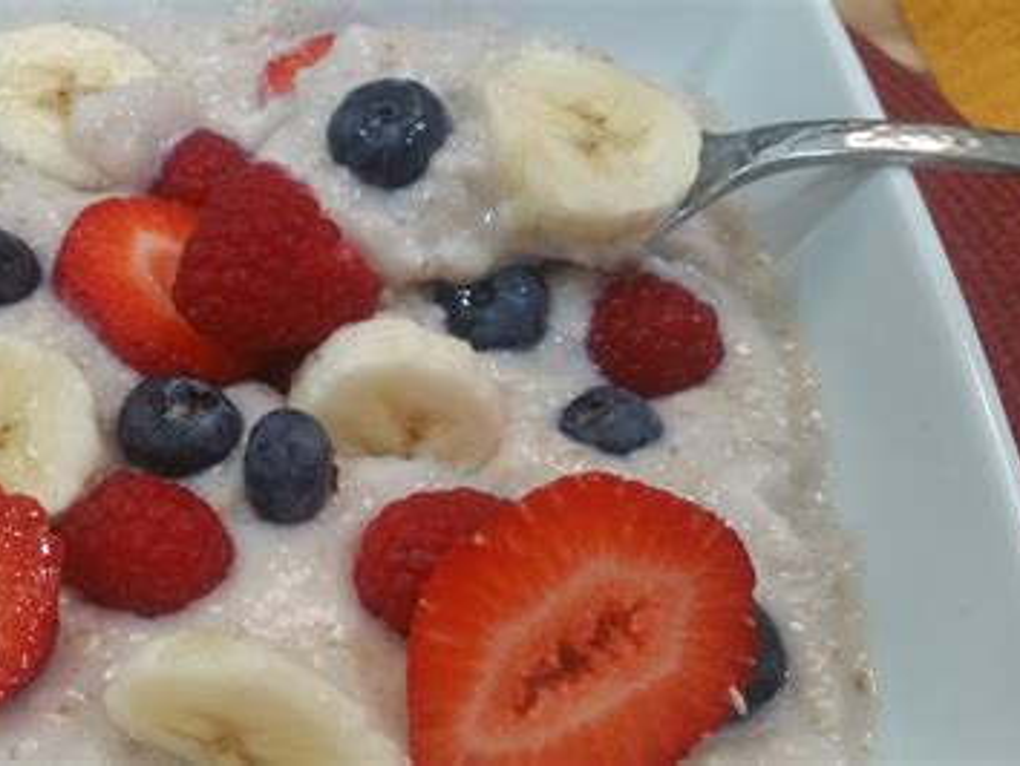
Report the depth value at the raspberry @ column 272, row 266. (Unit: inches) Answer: 12.0 inches
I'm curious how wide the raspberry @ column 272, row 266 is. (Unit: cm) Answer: 2.0 centimeters
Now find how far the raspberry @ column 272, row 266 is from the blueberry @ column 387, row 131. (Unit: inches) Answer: 1.1 inches
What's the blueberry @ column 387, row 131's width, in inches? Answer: 0.6 inches
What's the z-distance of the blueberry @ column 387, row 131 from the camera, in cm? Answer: 32.4 centimeters
